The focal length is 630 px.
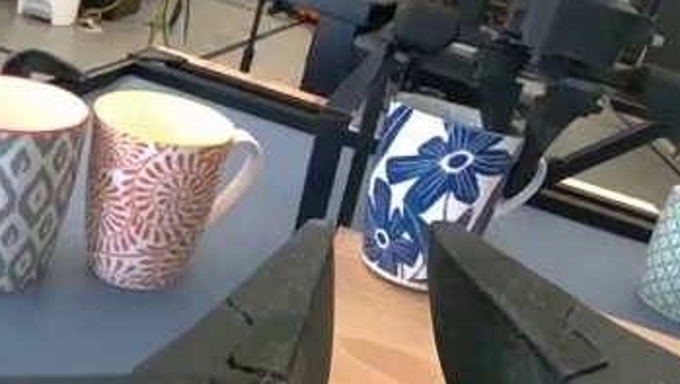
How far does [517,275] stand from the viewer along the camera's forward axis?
8.4cm

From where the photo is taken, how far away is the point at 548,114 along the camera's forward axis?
14.81 inches

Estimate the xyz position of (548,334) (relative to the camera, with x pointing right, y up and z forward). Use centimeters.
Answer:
(2.2, -1.5, 6.9)

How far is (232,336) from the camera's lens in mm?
67

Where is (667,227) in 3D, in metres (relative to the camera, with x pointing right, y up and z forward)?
(0.309, -0.032, 0.607)

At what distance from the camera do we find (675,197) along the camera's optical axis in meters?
0.609

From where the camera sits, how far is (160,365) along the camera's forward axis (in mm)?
62

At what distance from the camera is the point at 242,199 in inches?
21.58

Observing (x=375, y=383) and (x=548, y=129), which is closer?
(x=375, y=383)

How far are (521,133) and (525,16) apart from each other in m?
0.076

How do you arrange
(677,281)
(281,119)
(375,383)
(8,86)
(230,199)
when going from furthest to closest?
(281,119)
(677,281)
(230,199)
(8,86)
(375,383)

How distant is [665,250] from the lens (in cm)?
60.4

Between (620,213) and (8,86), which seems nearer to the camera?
(8,86)

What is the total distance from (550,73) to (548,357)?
323mm

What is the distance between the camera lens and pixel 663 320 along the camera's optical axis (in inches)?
23.48

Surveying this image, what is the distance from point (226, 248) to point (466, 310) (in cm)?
39.4

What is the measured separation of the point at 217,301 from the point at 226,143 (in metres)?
0.105

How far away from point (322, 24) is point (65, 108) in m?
0.913

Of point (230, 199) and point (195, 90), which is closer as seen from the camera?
point (230, 199)

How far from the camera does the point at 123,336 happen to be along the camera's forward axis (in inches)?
13.90

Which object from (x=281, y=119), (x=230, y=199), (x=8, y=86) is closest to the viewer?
(x=8, y=86)

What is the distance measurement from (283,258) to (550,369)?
0.039 metres

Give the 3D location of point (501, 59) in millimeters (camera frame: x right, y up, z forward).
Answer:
(94, 78, 366)
